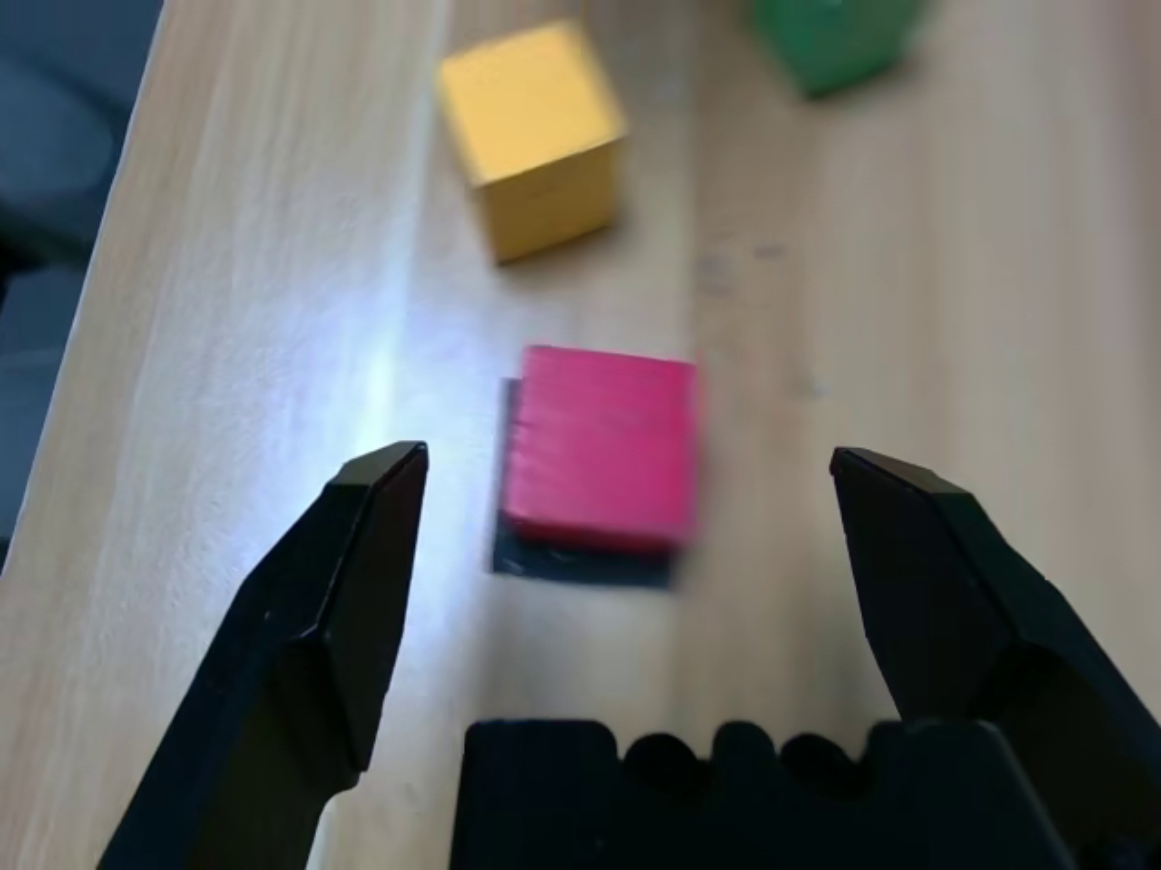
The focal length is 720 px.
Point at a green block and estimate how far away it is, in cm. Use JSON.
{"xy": [831, 44], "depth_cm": 21.8}
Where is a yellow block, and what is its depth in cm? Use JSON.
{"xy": [530, 104], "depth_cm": 18.0}
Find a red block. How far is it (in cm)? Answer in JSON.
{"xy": [603, 448], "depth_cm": 15.5}
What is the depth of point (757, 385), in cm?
20.1
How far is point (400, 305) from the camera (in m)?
0.203
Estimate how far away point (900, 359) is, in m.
0.204
